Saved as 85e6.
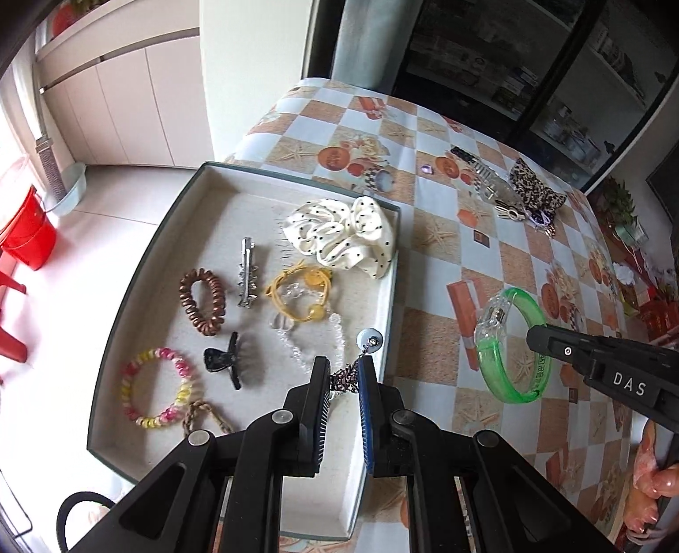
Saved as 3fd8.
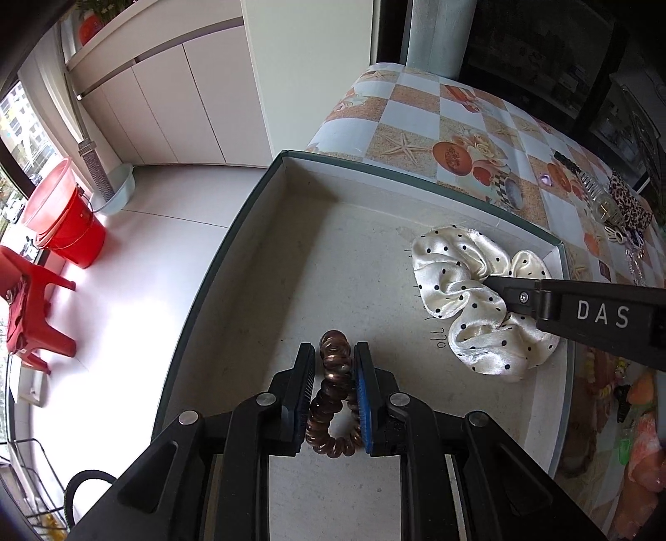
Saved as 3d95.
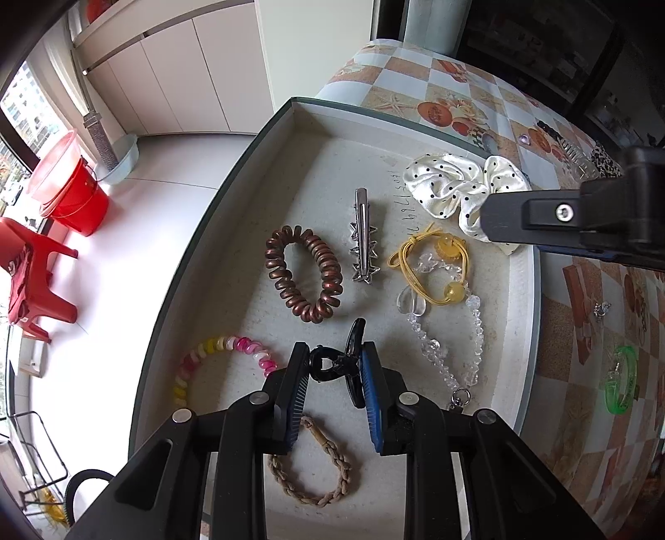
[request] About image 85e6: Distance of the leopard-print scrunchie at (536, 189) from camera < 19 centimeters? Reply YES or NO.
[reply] NO
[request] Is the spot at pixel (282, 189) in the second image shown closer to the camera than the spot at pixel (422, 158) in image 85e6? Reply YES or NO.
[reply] YES
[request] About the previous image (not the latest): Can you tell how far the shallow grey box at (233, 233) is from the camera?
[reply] 12.6 centimeters
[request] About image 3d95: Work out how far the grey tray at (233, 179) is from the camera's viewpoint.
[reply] 14.4 centimeters
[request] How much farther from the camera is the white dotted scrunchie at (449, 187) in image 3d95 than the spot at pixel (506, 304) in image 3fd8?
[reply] 4.4 centimeters
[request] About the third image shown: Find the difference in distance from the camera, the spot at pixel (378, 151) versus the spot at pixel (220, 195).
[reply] 5.4 centimeters
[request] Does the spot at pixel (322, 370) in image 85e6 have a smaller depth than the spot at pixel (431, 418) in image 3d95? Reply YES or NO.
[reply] NO
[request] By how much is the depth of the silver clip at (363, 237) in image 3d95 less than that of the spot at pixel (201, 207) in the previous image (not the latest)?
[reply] 74.3 centimeters
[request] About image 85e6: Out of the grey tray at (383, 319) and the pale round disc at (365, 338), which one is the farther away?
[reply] the grey tray
